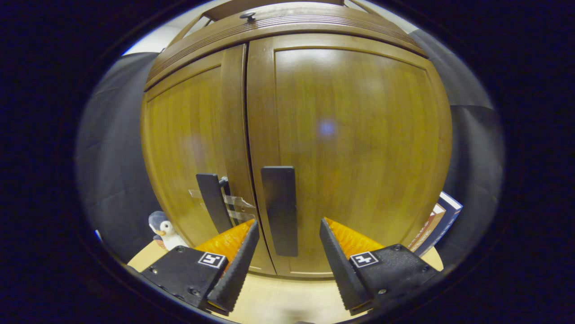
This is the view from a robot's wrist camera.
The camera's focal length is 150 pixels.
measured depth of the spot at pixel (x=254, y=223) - 13.9 cm
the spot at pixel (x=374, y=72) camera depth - 10.1 cm
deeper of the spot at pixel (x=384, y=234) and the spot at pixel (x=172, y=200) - the spot at pixel (x=172, y=200)
